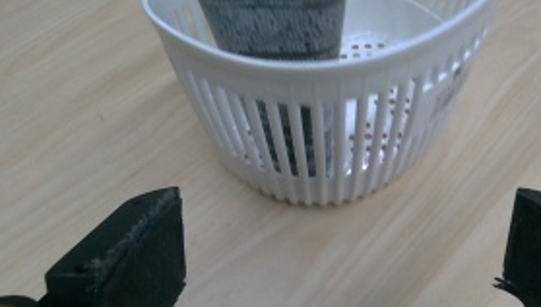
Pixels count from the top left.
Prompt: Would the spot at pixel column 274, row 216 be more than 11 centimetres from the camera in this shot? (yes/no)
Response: Yes.

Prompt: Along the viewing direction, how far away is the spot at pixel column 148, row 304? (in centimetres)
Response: 8.1 centimetres.

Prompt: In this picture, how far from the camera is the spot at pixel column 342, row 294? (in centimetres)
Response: 19.0 centimetres.

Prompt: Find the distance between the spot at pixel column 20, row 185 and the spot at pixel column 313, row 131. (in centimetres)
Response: 18.6 centimetres.

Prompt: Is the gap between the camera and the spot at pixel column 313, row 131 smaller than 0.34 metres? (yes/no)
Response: Yes.

